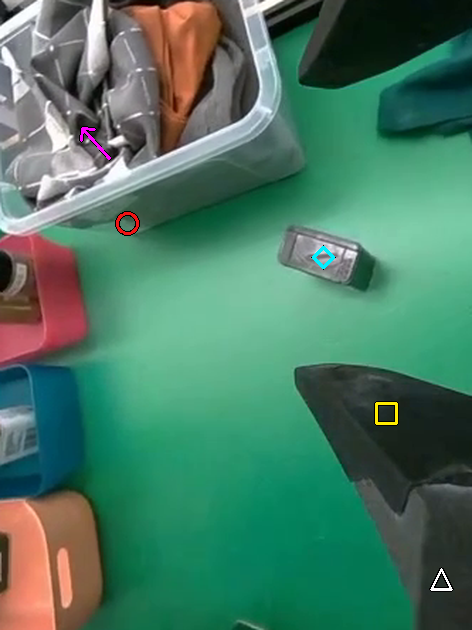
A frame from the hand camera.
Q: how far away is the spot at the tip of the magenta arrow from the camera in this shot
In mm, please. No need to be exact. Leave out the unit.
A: 350
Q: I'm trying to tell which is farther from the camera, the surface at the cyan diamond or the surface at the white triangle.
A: surface at the cyan diamond
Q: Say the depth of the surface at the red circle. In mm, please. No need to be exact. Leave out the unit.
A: 450
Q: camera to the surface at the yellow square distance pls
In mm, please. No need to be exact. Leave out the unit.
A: 78
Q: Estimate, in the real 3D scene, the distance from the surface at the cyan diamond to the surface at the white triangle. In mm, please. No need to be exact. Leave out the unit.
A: 291
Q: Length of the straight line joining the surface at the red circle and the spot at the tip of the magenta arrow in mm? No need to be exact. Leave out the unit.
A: 116
